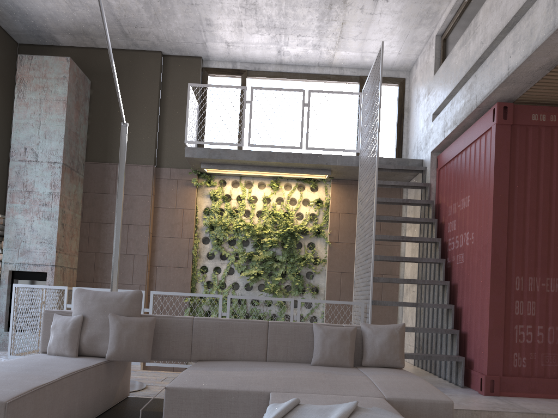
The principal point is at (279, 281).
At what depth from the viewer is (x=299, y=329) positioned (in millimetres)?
3928

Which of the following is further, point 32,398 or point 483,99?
point 483,99

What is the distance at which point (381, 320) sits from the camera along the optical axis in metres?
8.03

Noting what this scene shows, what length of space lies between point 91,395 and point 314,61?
275 inches

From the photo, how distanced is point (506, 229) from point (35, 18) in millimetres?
7478

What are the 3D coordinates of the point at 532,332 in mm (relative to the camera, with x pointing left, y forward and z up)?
(-2652, 5006, -539)

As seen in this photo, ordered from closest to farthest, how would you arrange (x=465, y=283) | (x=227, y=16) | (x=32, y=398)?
1. (x=32, y=398)
2. (x=465, y=283)
3. (x=227, y=16)

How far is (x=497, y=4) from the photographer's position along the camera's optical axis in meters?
4.94

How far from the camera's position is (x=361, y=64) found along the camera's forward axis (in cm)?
826

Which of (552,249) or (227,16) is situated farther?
(227,16)

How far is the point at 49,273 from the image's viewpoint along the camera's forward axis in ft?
23.6

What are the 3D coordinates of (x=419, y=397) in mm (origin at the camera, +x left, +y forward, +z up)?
(-825, 2808, -686)

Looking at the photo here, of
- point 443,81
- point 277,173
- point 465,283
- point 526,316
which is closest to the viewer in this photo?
point 526,316

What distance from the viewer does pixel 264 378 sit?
10.2 ft

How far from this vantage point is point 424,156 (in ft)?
23.9

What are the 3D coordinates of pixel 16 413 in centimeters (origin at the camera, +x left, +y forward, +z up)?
(131, 238, -66)

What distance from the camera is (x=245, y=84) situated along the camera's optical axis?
838cm

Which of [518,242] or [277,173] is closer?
[518,242]

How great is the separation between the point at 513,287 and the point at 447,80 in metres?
3.09

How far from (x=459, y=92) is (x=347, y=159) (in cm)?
190

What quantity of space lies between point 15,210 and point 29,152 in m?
0.90

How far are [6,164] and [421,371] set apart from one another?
24.3 feet

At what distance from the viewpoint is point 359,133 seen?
24.1 feet
